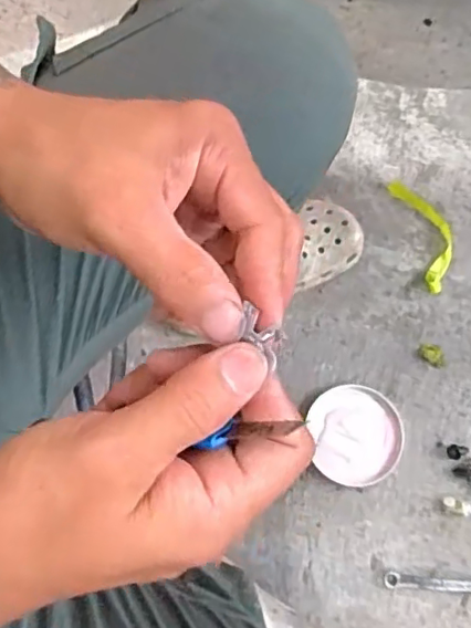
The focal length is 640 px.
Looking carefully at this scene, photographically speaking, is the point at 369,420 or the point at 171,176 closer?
the point at 171,176

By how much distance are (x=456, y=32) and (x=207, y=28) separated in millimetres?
359

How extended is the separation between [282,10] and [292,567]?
0.56 metres

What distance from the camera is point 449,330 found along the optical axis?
752mm

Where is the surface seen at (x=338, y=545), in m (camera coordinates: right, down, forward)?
(0.108, 0.240, 0.687)

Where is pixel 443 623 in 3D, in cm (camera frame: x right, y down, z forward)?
(20.8, 30.6, 66.0)

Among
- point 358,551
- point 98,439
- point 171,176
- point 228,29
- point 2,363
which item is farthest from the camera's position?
point 358,551

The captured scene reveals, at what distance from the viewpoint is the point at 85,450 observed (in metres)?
0.20

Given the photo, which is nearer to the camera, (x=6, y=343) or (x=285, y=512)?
(x=6, y=343)

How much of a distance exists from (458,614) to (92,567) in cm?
57.9

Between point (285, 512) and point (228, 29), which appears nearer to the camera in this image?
point (228, 29)

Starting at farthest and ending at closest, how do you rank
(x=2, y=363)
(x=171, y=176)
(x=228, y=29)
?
(x=2, y=363) → (x=228, y=29) → (x=171, y=176)

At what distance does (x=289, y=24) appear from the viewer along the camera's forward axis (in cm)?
32.1

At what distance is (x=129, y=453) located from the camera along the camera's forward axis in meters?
0.20

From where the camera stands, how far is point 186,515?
200 millimetres

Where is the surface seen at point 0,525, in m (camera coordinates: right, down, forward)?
(-0.070, 0.063, 0.197)

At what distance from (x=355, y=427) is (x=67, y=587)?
0.55m

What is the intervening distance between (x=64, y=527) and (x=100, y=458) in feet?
0.07

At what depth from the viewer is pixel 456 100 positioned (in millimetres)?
851

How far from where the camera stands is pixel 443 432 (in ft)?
2.35

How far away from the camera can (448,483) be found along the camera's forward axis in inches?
27.51

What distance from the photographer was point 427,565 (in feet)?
2.23
